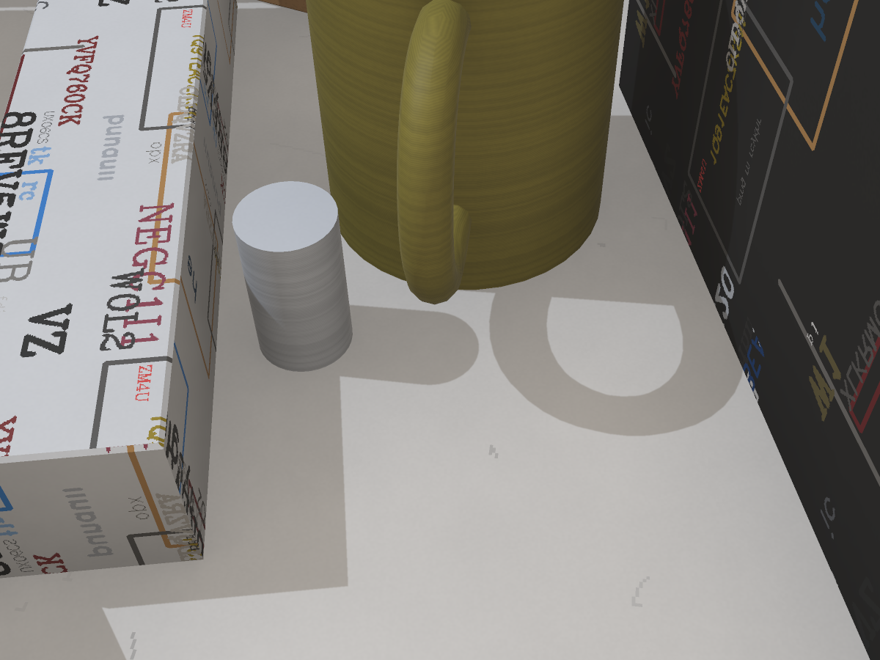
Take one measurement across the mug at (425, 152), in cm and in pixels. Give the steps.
True size: about 6.4 cm
Opposite edges: (325, 152), (606, 152)
Apparent size = 606 - 325 = 281 px
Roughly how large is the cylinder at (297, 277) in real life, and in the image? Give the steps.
True size: about 4.1 cm
Opposite edges: (277, 183), (318, 369)
Apparent size = sqrt((318 - 277)^2 + (369 - 183)^2) = 190 px
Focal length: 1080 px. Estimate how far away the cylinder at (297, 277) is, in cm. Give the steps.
Depth = focal length * true size / apparent size = 1080 * 4.1 / 190 = 23.3 cm
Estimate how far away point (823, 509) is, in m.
0.200
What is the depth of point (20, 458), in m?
0.177
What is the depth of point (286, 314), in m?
0.222
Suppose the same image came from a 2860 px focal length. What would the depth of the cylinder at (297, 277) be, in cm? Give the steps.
Depth = focal length * true size / apparent size = 2860 * 4.1 / 190 = 61.7 cm
